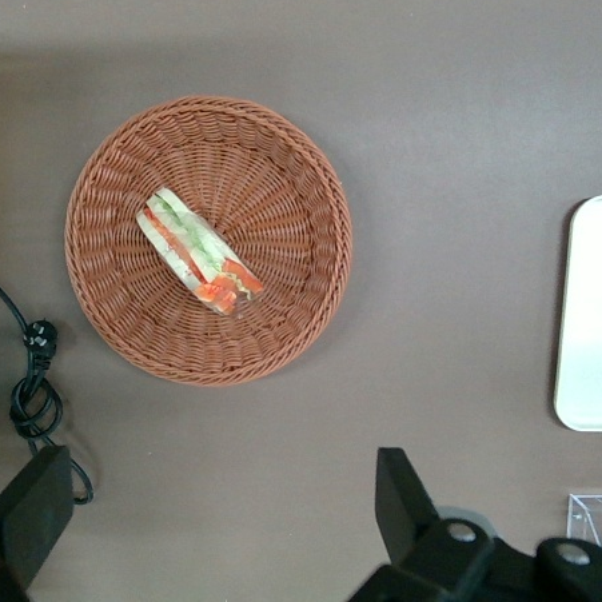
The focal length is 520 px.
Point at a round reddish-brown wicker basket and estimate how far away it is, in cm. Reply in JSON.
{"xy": [234, 160], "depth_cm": 55.1}
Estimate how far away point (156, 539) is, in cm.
63.3
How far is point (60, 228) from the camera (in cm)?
58.2
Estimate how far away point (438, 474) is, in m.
0.61
